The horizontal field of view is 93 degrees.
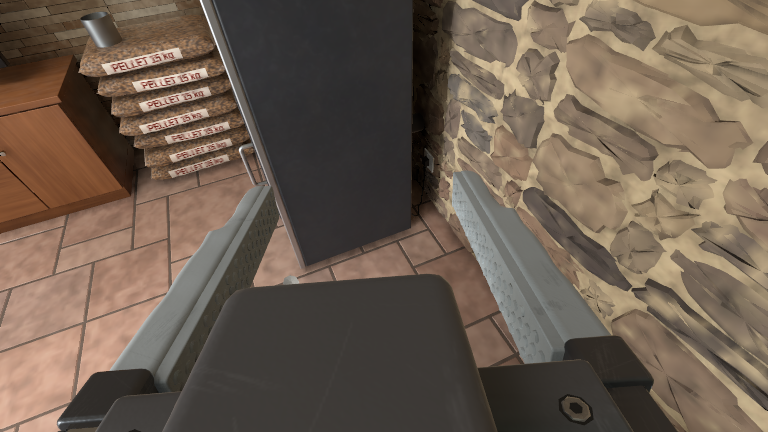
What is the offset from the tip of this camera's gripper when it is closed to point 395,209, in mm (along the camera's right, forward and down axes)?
(58, 1399, -18)

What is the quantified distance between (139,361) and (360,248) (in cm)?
159.5

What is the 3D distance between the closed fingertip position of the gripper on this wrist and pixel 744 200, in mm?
723

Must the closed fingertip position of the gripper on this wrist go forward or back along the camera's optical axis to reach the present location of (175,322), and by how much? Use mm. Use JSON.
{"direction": "back", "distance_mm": 78}

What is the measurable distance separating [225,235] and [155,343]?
0.047 metres

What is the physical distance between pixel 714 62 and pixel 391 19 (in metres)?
0.734

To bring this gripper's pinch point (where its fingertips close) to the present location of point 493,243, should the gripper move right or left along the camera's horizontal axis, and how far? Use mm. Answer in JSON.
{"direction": "right", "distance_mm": 43}

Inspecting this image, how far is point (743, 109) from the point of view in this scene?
55.8 centimetres

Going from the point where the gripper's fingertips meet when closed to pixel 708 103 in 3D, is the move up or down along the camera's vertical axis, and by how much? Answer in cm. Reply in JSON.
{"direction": "up", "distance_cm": 17.4}

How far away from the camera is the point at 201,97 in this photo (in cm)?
183.7

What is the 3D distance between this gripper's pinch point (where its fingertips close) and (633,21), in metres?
0.752

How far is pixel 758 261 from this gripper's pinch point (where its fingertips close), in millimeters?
759

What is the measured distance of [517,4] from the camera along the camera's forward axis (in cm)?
89.5

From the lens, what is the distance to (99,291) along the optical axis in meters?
1.577

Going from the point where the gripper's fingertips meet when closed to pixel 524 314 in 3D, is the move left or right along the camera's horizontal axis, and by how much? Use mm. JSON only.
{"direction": "right", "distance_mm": 44}

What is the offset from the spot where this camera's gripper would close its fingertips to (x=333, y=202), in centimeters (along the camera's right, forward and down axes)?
(-18.4, 122.4, -4.2)

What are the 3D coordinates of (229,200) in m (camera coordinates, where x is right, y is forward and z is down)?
(-0.817, 1.929, -0.082)

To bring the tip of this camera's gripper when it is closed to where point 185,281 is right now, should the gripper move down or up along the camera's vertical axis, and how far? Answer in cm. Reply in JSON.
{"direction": "down", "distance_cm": 2.8}

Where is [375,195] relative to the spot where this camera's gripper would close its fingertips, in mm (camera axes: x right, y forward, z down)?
(-25, 1291, -72)

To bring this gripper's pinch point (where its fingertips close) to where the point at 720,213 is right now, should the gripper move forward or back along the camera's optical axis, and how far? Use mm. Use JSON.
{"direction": "forward", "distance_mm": 466}
